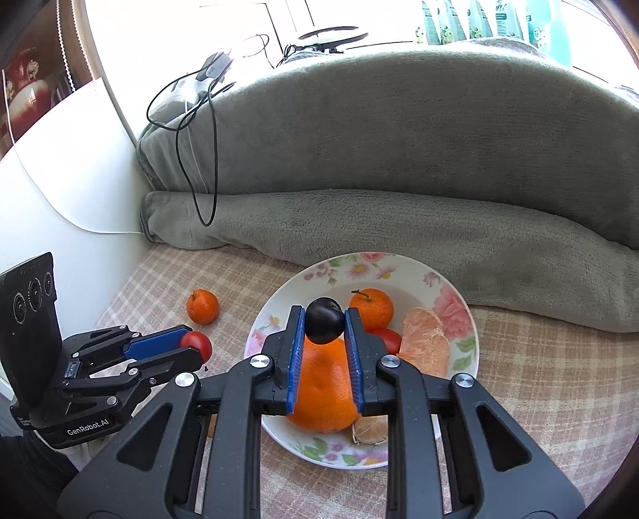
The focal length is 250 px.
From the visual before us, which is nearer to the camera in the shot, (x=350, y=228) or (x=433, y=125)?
(x=433, y=125)

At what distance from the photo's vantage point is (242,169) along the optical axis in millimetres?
284

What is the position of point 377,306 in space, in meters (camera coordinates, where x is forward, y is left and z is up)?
(0.181, -0.042, -0.042)

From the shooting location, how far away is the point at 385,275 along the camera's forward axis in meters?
0.212

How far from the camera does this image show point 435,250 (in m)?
0.189

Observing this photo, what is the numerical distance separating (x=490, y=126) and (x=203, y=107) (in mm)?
300

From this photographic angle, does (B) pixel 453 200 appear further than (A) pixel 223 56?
No

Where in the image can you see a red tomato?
(389, 339)

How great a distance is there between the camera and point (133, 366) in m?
0.106

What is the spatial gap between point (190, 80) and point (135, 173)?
0.233 meters

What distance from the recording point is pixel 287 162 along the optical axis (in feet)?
0.801

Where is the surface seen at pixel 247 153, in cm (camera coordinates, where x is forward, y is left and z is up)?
(25.8, 8.5, 11.4)

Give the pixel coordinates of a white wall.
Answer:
(60,191)

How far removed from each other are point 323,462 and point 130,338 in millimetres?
165

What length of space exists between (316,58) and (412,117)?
10.7cm

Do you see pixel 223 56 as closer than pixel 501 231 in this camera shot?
No

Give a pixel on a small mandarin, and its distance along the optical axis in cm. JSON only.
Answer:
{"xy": [373, 307], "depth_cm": 18.1}

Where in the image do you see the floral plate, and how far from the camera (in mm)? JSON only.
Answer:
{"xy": [279, 303], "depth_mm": 217}

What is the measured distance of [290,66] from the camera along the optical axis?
0.180m

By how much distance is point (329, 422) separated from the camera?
0.383 feet

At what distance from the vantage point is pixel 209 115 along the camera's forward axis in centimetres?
23.8

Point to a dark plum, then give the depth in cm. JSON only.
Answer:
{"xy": [324, 320], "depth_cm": 11.3}
